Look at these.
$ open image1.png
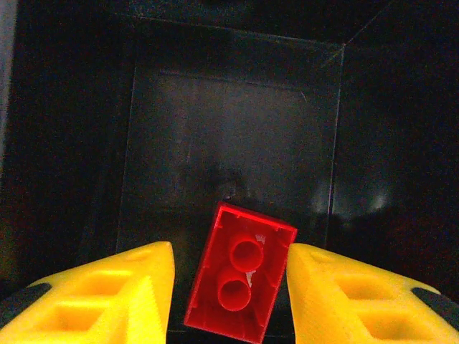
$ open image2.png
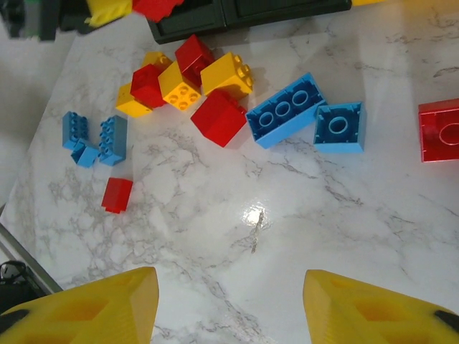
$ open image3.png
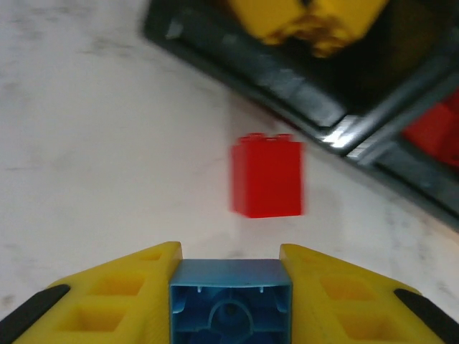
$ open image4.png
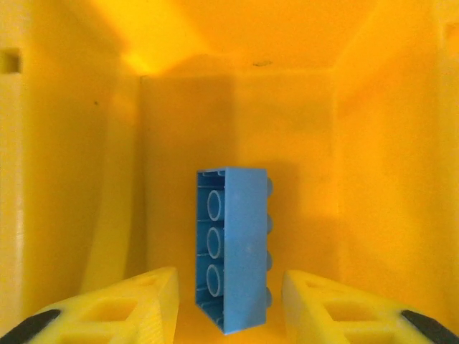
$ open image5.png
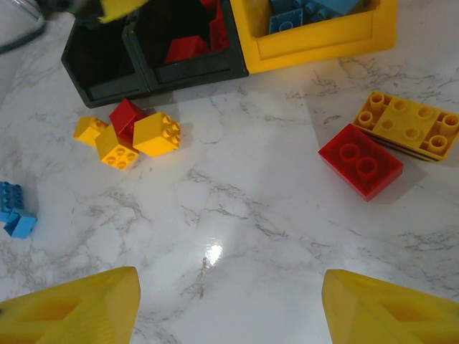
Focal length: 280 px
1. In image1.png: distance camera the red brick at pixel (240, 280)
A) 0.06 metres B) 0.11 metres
B
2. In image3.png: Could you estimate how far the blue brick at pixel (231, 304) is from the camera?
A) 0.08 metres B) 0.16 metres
A
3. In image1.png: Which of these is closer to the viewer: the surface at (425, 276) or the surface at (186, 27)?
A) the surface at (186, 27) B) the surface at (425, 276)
B
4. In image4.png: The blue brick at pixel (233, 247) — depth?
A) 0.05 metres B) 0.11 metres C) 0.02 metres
B
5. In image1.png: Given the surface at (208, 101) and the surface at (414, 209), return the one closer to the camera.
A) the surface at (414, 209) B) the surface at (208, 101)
A
